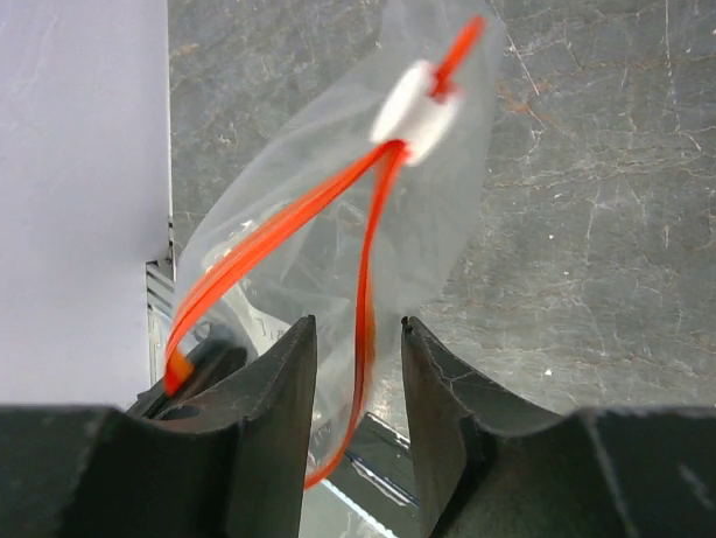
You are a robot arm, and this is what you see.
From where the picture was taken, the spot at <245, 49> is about 0.476 m away.
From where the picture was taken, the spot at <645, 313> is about 0.272 m away.
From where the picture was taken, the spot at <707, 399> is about 0.259 m away.
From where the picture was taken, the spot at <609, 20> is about 0.257 m away.
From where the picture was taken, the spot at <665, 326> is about 0.266 m away.
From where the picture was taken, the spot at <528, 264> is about 0.315 m away.
